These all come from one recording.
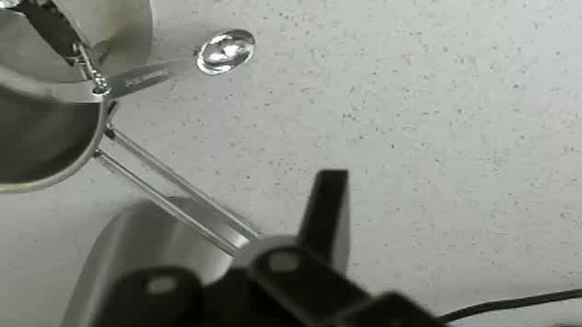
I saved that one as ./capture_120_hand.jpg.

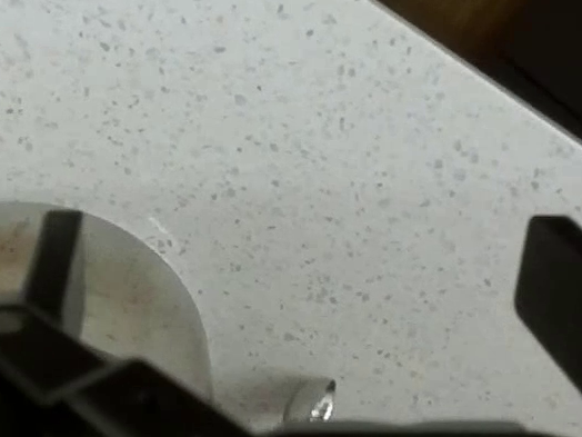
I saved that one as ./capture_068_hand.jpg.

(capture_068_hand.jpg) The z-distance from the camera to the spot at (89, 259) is 29.7 cm.
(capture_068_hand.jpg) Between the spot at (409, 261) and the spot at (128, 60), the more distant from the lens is the spot at (409, 261).
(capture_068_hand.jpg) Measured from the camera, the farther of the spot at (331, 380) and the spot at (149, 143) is the spot at (331, 380).
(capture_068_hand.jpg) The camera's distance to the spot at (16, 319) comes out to 11.1 cm.
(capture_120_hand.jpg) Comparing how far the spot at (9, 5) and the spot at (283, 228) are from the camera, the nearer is the spot at (9, 5).
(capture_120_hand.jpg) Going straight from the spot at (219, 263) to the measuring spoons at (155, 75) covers 17.0 cm.
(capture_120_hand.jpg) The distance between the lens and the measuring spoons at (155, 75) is 43.7 cm.
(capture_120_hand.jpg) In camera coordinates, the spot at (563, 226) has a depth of 52.0 cm.
